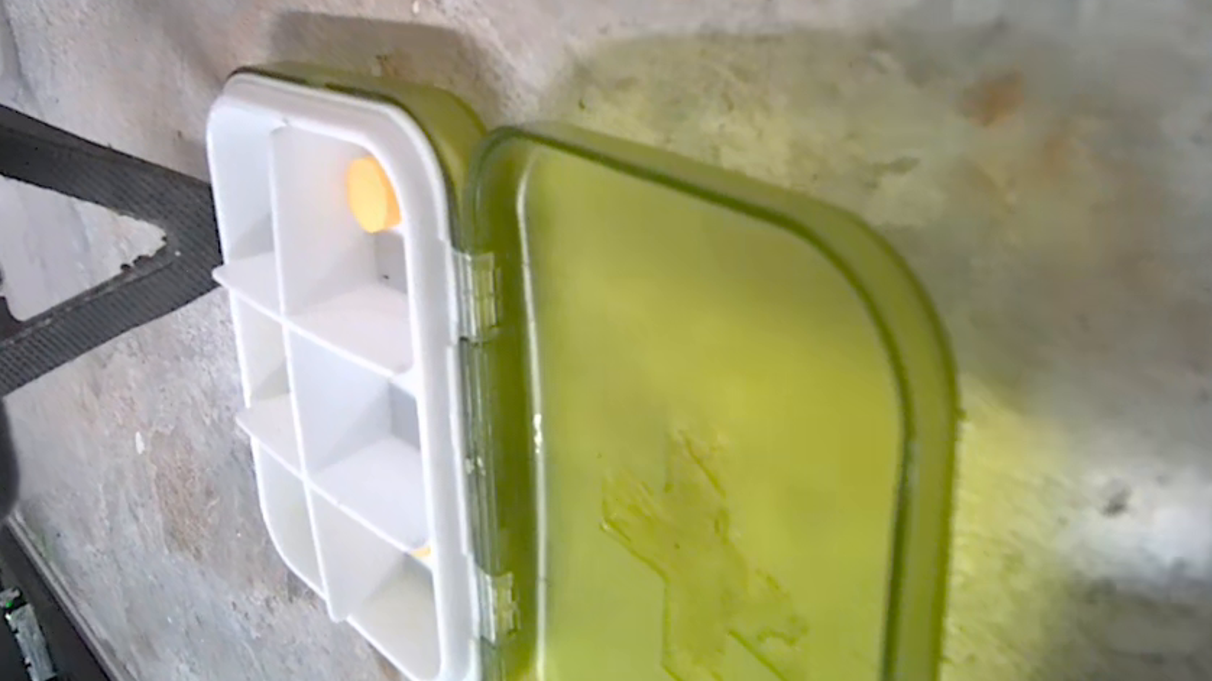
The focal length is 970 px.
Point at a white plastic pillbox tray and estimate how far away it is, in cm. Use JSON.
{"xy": [344, 298], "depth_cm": 16.4}
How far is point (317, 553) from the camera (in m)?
0.184
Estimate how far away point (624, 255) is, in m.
0.123
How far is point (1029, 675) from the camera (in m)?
0.098
